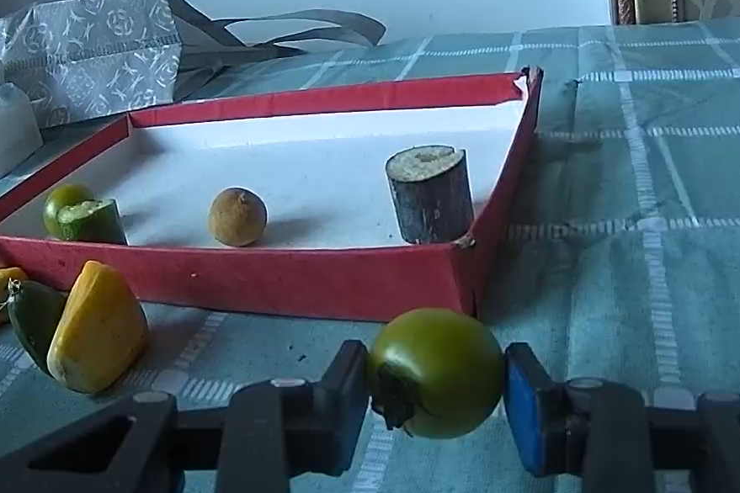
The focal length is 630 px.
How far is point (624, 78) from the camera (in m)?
0.432
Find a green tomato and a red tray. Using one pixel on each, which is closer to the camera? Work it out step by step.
Green tomato: at (438, 372), depth ≈ 12.4 cm
Red tray: at (255, 286), depth ≈ 23.4 cm
Compare the depths: 12.4 < 23.4
Closer to the camera: green tomato
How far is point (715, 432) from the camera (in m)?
0.074
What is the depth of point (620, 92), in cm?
41.1
